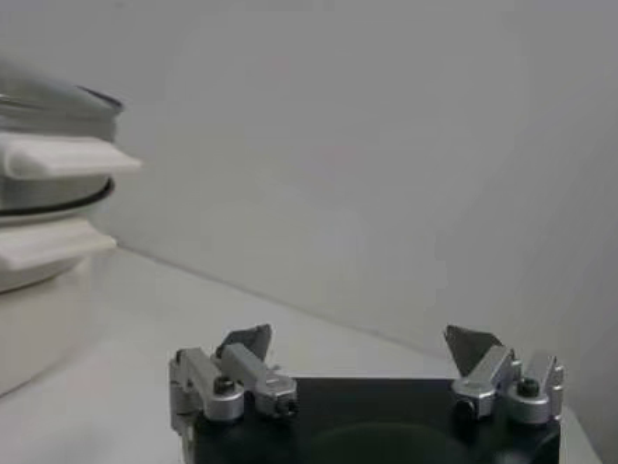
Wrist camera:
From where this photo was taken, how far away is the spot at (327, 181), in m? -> Approx. 0.585 m
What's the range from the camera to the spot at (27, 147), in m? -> Approx. 0.275 m
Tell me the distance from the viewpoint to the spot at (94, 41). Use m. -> Approx. 0.639 m
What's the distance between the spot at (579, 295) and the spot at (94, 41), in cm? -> Approx. 70.7 cm
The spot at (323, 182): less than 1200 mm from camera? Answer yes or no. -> Yes
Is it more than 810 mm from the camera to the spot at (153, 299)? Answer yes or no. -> No
